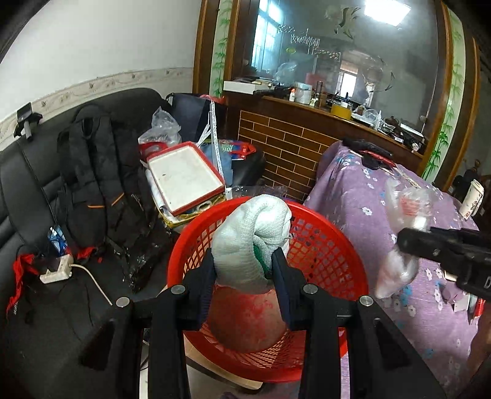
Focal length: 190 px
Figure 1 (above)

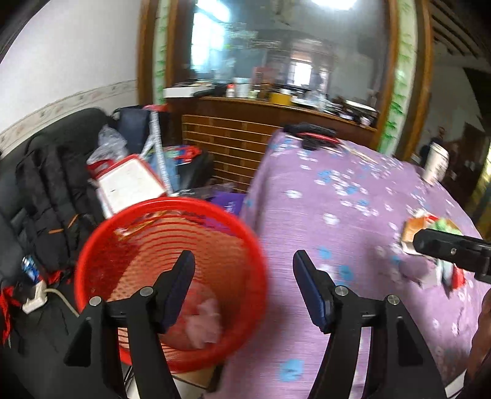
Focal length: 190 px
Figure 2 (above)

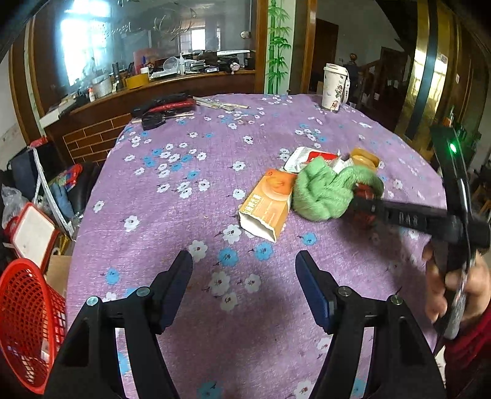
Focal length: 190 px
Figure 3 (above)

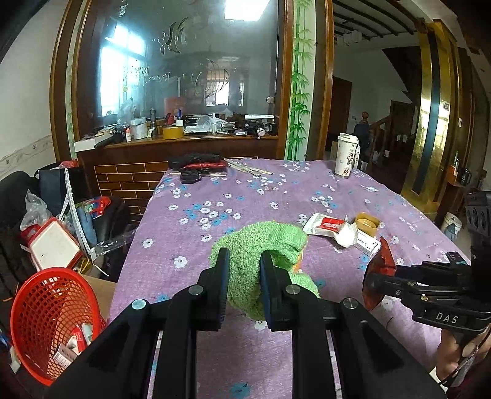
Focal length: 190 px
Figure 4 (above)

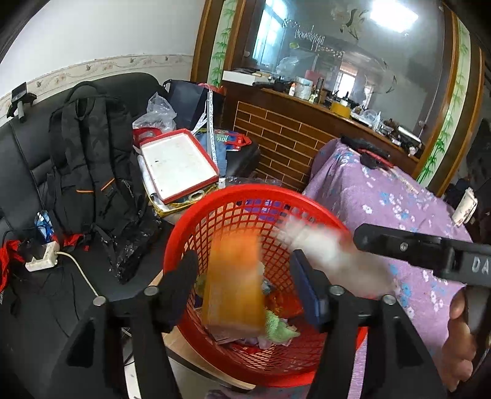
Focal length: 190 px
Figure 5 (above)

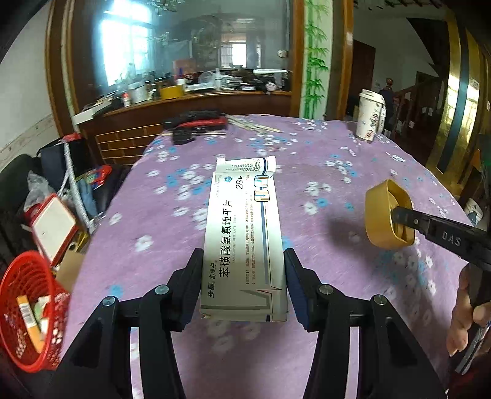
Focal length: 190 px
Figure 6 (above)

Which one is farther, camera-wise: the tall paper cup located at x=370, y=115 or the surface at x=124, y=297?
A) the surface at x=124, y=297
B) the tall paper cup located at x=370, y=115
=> B
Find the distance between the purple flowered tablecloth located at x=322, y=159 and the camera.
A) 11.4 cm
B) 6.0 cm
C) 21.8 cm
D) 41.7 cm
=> D
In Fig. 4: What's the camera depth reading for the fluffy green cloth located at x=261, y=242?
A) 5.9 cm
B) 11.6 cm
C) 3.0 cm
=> B
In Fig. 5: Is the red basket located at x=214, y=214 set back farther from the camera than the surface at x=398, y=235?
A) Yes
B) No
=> A
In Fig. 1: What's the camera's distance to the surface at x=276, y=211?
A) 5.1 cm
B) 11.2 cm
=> B
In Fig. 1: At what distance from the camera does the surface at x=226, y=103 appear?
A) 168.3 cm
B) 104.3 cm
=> B
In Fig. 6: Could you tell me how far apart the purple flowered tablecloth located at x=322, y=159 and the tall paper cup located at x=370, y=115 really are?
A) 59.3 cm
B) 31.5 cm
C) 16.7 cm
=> B
